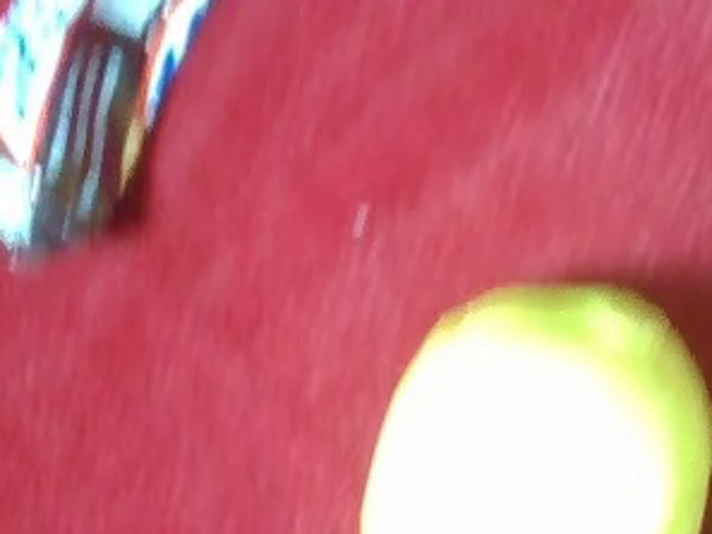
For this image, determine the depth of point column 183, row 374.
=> approximately 11.8 in
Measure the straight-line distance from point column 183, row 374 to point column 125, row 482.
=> approximately 1.0 in
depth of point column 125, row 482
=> approximately 12.0 in
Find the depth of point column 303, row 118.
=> approximately 11.4 in
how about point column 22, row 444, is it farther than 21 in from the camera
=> no
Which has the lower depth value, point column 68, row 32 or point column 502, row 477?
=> point column 502, row 477
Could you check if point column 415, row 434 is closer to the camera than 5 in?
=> no
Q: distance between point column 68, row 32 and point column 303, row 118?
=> approximately 1.8 in
